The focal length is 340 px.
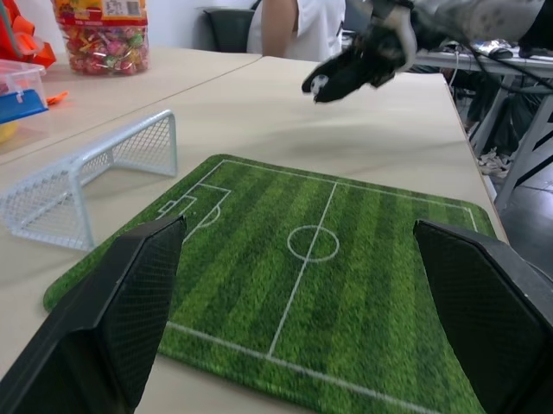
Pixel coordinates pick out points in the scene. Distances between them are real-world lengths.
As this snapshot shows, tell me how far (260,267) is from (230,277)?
0.018 metres

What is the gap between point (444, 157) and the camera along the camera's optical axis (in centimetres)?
34.6

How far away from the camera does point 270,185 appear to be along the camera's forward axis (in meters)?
0.275

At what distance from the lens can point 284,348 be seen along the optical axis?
14.8 cm

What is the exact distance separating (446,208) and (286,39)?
1.001 meters

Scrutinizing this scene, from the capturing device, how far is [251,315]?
0.533ft

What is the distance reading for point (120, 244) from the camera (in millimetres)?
73

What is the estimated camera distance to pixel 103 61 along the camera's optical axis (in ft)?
1.847

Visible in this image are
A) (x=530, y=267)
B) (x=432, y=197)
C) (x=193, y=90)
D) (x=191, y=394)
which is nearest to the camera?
(x=530, y=267)

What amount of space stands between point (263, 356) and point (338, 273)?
0.218ft

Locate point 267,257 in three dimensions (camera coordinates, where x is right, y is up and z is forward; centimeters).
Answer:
(-0.5, -2.9, 19.9)

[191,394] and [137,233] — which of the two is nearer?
[137,233]

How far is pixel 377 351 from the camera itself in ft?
0.488

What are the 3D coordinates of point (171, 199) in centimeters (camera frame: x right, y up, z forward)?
(-7.6, 0.6, 24.8)

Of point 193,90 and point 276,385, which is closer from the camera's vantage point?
point 276,385

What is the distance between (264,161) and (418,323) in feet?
0.647

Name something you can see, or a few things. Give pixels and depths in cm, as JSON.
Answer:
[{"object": "person", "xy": [298, 27], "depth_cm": 109.1}]

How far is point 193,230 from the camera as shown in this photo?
8.58 inches
